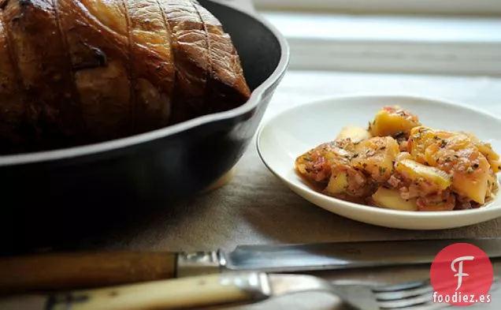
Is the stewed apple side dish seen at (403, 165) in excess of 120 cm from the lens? no
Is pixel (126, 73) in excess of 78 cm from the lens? no
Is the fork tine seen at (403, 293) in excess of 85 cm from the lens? no
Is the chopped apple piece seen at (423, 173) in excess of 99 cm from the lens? no
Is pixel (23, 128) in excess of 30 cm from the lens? yes
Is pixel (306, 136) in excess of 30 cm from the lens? yes
